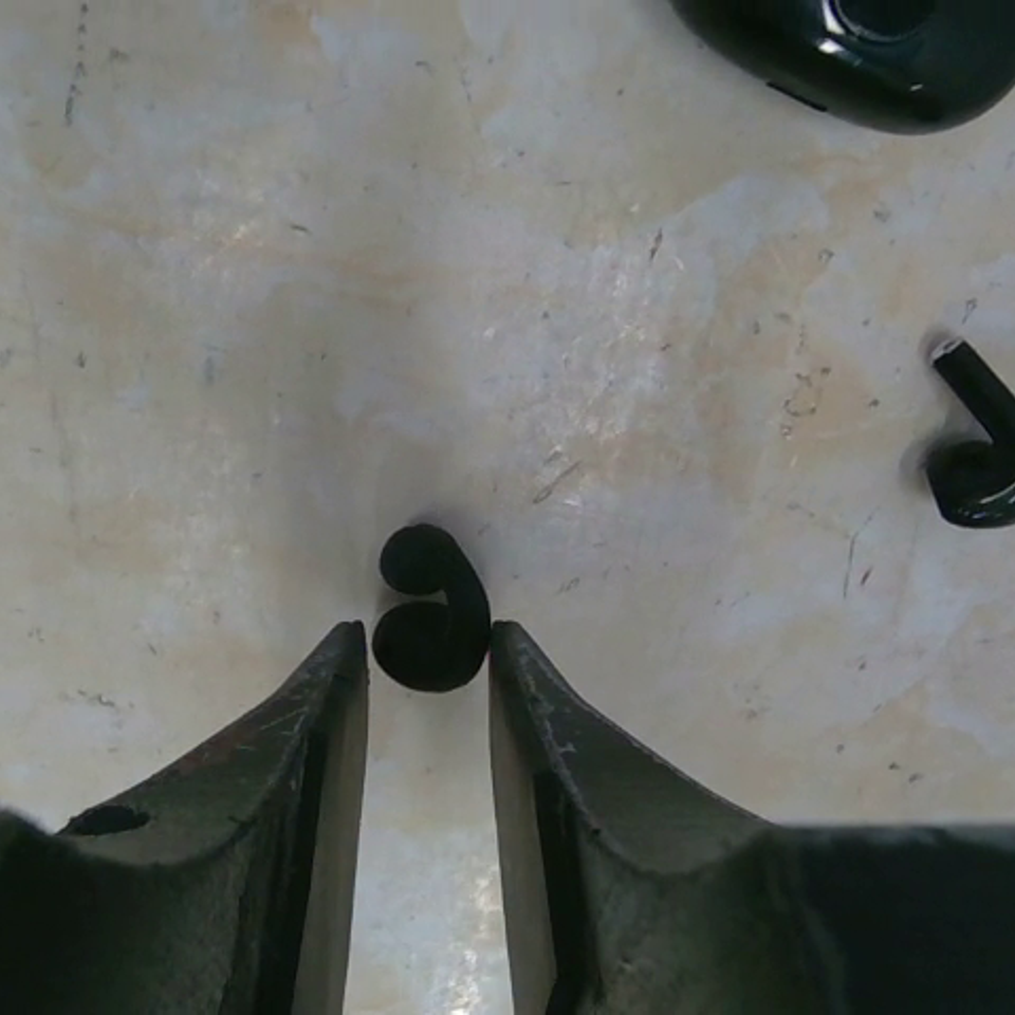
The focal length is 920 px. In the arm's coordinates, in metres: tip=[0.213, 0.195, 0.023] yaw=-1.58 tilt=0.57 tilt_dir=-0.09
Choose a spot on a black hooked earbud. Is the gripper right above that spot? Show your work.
Black hooked earbud: pixel (430, 639)
Going straight down, the gripper lands at: (427, 626)
Gap right in the image ~ 0.000 m
Gap up in the image ~ -0.002 m
Image right, in the arm's axes = (cos(yaw), sin(yaw)) = (cos(-1.58), sin(-1.58)) = (-0.009, -1.000)
Image up, in the arm's axes = (-sin(yaw), cos(yaw)) = (1.000, -0.009)
Move = gap right * image right + gap up * image up = 0.000 * (-0.009, -1.000) + (-0.002) * (1.000, -0.009) = (-0.002, 0.000) m
New position = tip + move = (0.213, 0.195) + (-0.002, 0.000) = (0.211, 0.195) m
Length of the move = sqrt((-0.002)**2 + 0.000**2) = 0.002 m
Lined up (within 0.02 m)? 0.002 < 0.02, so yes
